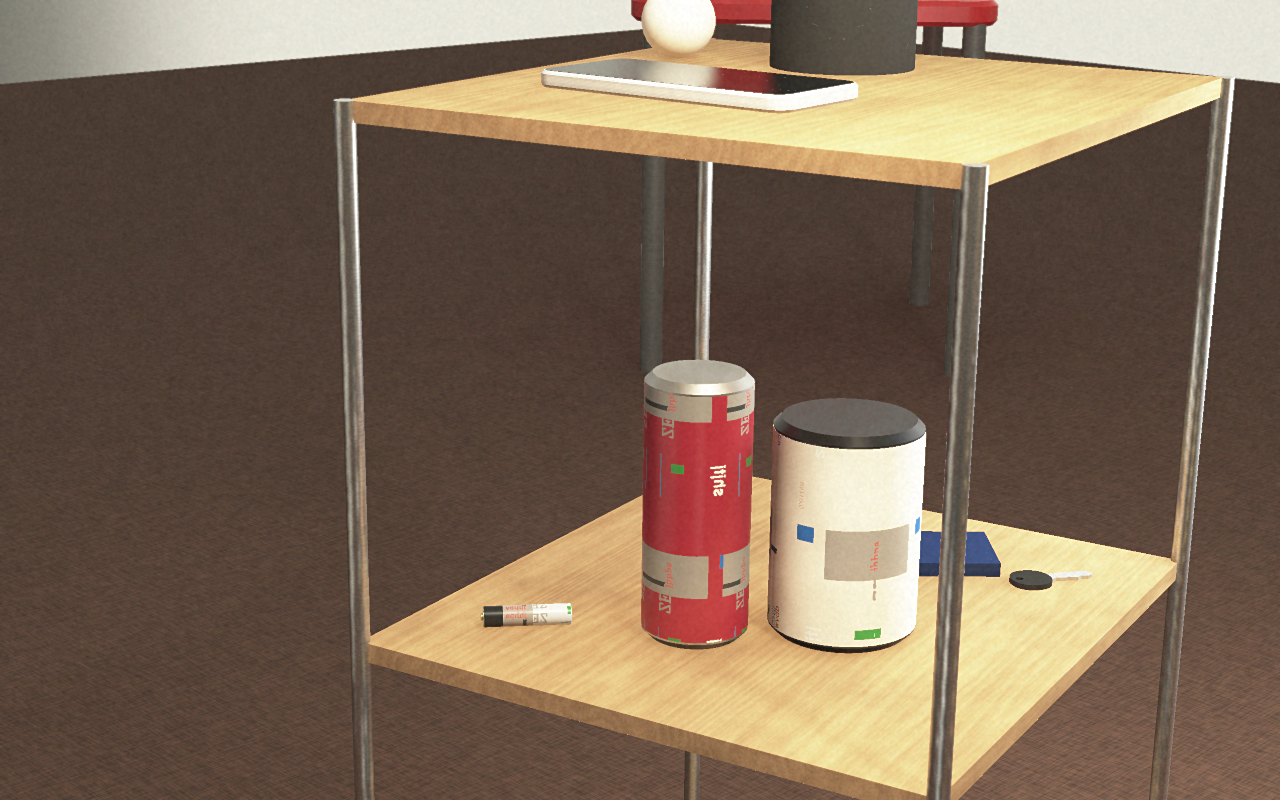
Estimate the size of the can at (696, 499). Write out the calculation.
Real size: about 13.9 cm
Opposite edges: (693, 648), (700, 360)
Size in pixels = sqrt((700 - 693)^2 + (648 - 360)^2) = 288 px
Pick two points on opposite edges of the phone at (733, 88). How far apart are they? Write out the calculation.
Real size: about 14.9 cm
Opposite edges: (543, 70), (851, 100)
Size in pixels = sqrt((851 - 543)^2 + (100 - 70)^2) = 309 px
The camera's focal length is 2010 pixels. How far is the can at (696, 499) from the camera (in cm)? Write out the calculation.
Distance = focal length * real size / size in pixels = 2010 * 13.9 / 288 = 97.0 cm
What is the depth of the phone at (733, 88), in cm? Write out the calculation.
Distance = focal length * real size / size in pixels = 2010 * 14.9 / 309 = 96.9 cm
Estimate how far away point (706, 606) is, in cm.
97.0
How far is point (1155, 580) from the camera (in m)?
1.077
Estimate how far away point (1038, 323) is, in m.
2.777
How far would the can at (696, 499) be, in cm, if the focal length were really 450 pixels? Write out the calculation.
Distance = focal length * real size / size in pixels = 450 * 13.9 / 288 = 21.7 cm
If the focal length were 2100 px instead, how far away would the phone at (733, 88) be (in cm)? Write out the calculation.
Distance = focal length * real size / size in pixels = 2100 * 14.9 / 309 = 101.3 cm
